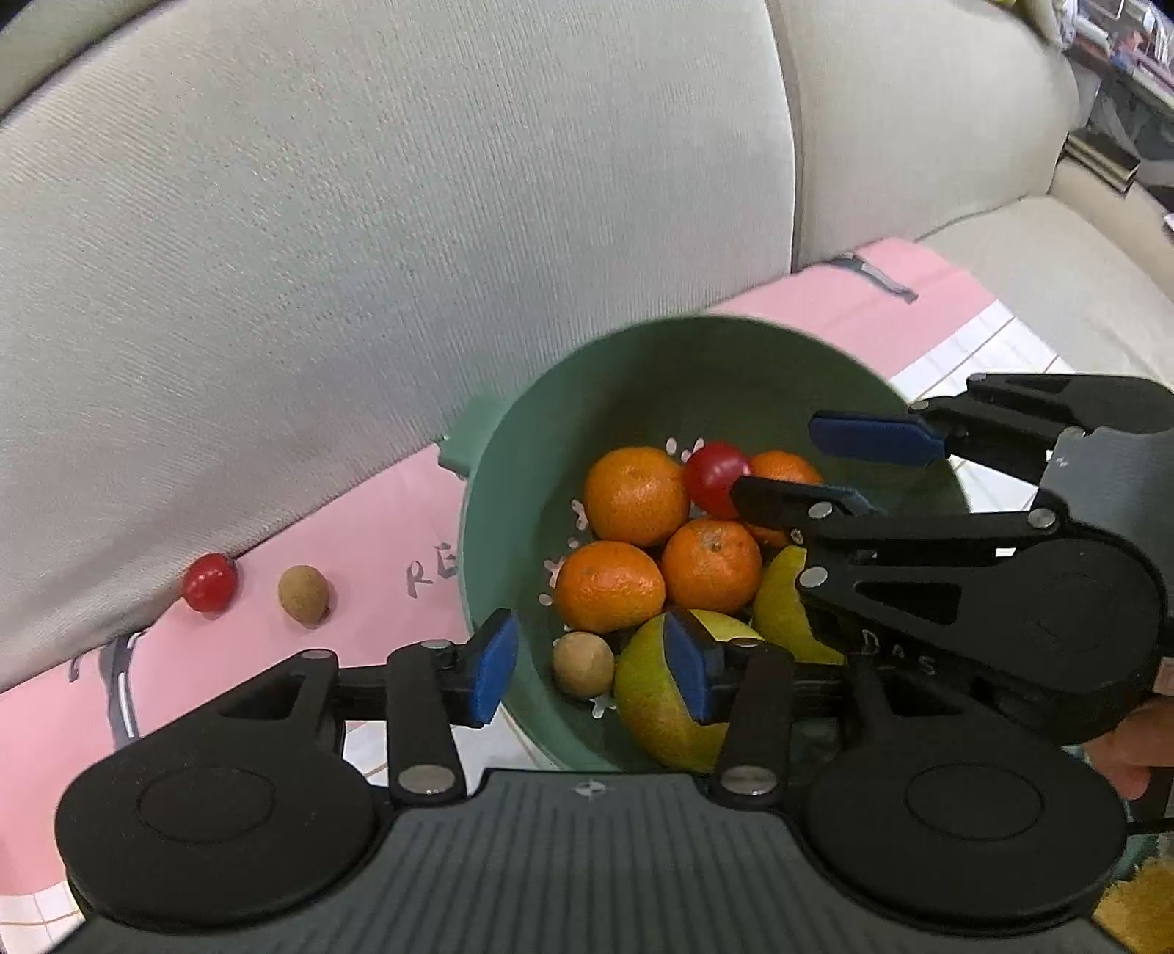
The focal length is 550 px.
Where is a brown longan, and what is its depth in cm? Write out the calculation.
Location: (582, 665)
Opposite edges: (552, 665), (614, 665)
Apparent span = 614 − 552 = 62 px
Actual span ≈ 2.3 cm
Distance from the camera = focal length × actual span ÷ apparent span = 550 × 2.3 ÷ 62 = 20.4 cm
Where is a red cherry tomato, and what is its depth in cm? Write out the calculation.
Location: (716, 478)
Opposite edges: (706, 512), (725, 443)
Apparent span = √((725 − 706)² + (512 − 443)²) = 72 px
Actual span ≈ 3.0 cm
Distance from the camera = focal length × actual span ÷ apparent span = 550 × 3.0 ÷ 72 = 22.9 cm
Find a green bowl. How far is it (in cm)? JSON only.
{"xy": [514, 470], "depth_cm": 20.5}
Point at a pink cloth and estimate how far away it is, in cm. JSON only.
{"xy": [353, 544], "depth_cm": 25.9}
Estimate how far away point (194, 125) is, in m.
0.15
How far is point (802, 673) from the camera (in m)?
0.09
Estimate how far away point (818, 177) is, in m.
0.34
